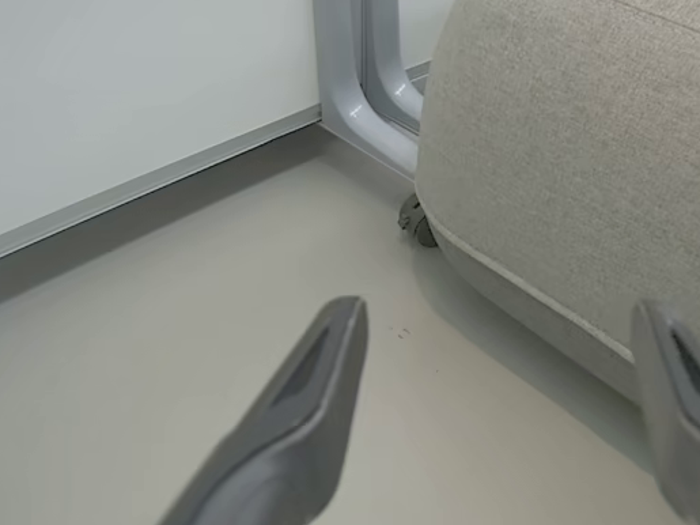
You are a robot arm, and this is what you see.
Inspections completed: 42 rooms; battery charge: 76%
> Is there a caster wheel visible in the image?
Yes, a dark caster wheel is visible.
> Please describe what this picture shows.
The picture shows two gripper fingers above a smooth pale floor, with a rounded grey fabric-covered piece of furniture on the right and a white panel with grey framing and a dark caster wheel behind.
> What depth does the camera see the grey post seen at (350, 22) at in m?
That's 0.735 m.
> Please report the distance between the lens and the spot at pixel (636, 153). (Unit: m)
Somewhere near 0.386 m.
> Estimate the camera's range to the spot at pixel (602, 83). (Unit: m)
The camera is 0.395 m from the spot at pixel (602, 83).
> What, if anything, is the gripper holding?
The gripper is not holding anything.
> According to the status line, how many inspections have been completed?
42 rooms
